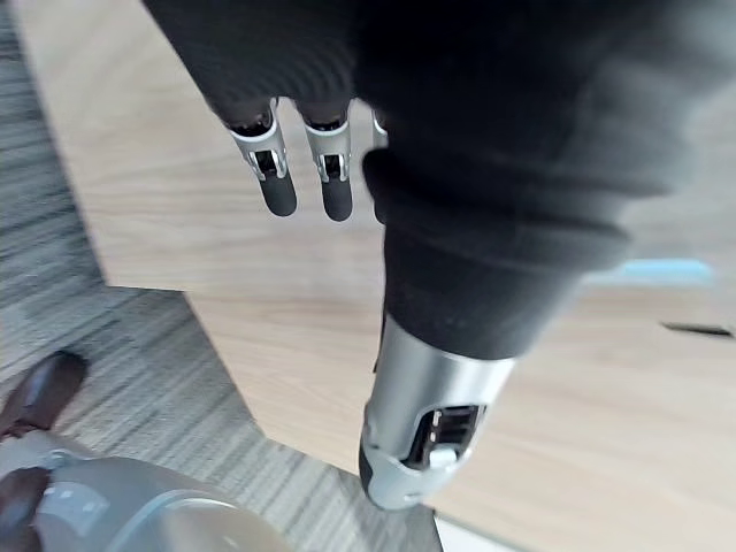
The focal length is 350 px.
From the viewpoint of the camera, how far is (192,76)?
7.6cm

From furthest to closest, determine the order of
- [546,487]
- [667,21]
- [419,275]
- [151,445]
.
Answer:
[151,445]
[546,487]
[419,275]
[667,21]

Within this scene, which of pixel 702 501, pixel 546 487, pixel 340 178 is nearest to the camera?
pixel 340 178

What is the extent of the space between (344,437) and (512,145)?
2.075ft

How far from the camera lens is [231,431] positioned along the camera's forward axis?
79.1 centimetres

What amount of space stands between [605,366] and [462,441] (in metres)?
0.25

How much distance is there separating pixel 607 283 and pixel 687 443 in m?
0.18

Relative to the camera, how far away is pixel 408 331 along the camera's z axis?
106mm

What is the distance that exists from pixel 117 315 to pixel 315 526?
31.32 inches

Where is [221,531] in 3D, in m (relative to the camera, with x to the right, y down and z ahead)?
(-0.110, 0.172, 0.245)

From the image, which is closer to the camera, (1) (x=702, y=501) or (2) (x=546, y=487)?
(1) (x=702, y=501)

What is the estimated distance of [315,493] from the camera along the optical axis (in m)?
1.01

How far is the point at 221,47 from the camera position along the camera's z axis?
59mm

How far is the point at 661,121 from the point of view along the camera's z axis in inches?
1.92

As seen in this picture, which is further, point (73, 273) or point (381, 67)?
point (73, 273)

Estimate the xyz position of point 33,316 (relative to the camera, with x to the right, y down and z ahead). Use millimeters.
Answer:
(-525, 46, 528)

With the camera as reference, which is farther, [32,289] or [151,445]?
[151,445]

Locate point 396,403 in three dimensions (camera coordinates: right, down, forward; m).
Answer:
(0.007, 0.041, 0.124)

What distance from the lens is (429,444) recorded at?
0.426 ft

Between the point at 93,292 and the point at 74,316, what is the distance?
47 millimetres

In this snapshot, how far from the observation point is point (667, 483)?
34.5 centimetres

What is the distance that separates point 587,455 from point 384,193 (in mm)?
426

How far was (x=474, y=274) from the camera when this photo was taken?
2.57 inches
